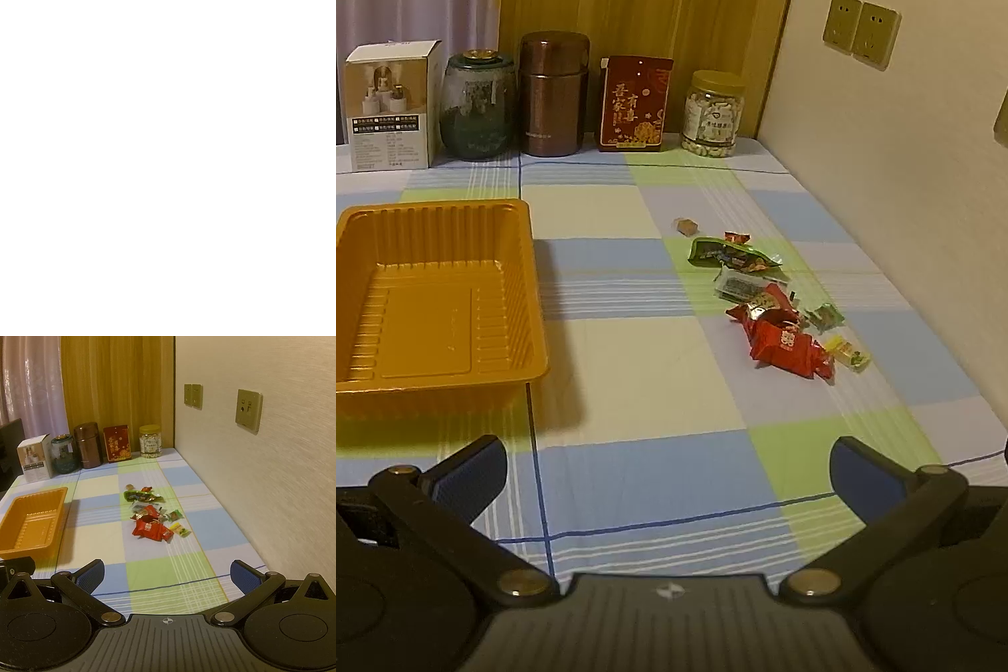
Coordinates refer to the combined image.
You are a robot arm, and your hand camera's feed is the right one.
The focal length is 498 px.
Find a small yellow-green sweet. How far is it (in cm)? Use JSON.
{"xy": [849, 355], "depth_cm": 48.4}
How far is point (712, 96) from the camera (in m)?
0.772
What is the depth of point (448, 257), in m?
0.518
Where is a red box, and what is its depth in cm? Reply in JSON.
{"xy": [634, 102], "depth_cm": 74.7}
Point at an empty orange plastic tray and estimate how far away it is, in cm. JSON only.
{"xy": [417, 298], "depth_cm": 46.7}
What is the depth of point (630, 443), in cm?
38.2
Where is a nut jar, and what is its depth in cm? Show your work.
Position in the image: (714, 115)
Opposite edges: (683, 108), (741, 118)
Apparent size = sqrt((741 - 683)^2 + (118 - 108)^2) = 59 px
Physical size ≈ 10.0 cm
Distance from the camera = focal length * physical size / apparent size = 498 * 10.0 / 59 = 84.4 cm
